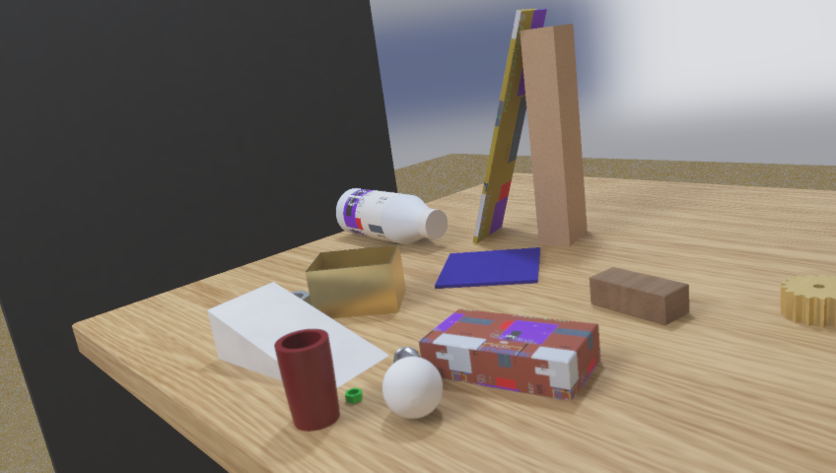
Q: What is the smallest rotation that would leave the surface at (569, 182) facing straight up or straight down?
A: 90°
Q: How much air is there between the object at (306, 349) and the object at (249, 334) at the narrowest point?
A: 13 mm
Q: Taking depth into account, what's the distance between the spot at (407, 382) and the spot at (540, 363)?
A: 75 mm
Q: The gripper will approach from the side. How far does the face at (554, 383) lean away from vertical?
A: 0°
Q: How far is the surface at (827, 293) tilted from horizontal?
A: 0°
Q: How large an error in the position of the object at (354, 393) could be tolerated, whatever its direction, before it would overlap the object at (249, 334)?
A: 16 mm
